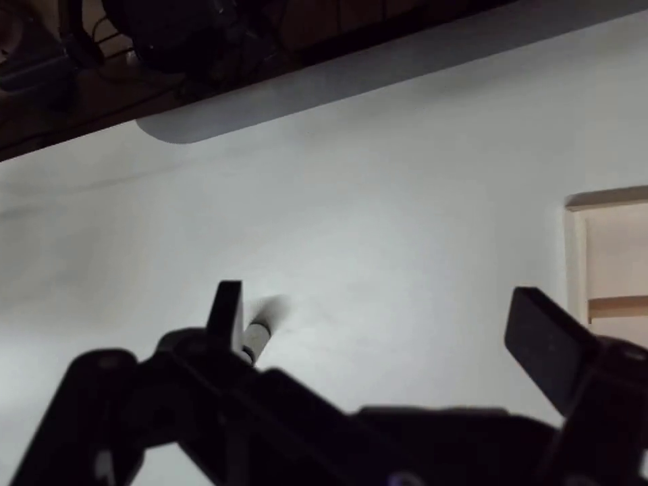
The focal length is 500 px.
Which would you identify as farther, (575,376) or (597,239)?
(597,239)

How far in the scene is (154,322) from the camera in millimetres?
474

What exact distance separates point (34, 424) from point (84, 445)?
1.771 ft

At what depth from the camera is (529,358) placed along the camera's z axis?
15.2 cm

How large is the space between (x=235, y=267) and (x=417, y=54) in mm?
238

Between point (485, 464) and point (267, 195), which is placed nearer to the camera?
point (485, 464)

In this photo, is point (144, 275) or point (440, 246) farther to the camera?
point (144, 275)

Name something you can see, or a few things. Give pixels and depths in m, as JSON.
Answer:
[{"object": "bottle", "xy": [256, 339], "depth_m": 0.423}]

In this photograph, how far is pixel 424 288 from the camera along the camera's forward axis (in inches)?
17.15

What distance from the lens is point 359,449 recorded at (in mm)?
75

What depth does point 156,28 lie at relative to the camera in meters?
0.396

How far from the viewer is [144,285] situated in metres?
0.468

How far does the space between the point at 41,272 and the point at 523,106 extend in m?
0.466

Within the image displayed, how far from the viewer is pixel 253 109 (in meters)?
0.425

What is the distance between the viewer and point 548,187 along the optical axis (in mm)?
408

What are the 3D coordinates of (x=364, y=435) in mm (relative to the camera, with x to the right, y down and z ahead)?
(6, 30, 79)

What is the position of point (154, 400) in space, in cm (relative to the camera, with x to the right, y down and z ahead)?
(-3.8, 3.5, 10.9)

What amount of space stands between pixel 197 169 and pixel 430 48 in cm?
22.1
